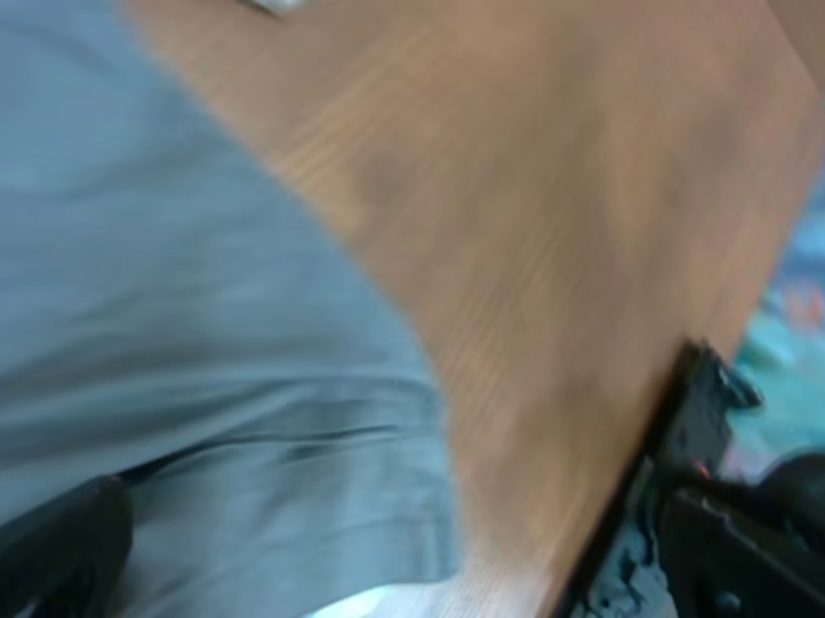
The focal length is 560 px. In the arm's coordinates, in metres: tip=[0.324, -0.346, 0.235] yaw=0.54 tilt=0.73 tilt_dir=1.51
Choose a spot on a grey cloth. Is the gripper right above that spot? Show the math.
Grey cloth: at (116, 311)
Spot straight below the gripper: (199, 419)
Offset right in the picture ≈ -0.045 m
Offset up in the picture ≈ 0.057 m
Picture right, in the arm's axes = (cos(yaw), sin(yaw)) = (cos(0.54), sin(0.54)) = (0.858, 0.514)
Picture up, in the arm's axes = (-sin(yaw), cos(yaw)) = (-0.514, 0.858)
Move = offset right × picture right + offset up × picture up = -0.045 × (0.858, 0.514) + 0.057 × (-0.514, 0.858) = (-0.068, 0.026) m
Goal = tip + move = (0.324, -0.346) + (-0.068, 0.026) = (0.256, -0.320) m
Distance to move = √((-0.068)² + 0.026²) = 0.073 m
Lined up (within 0.02 m)? 0.073 ≥ 0.02, so no
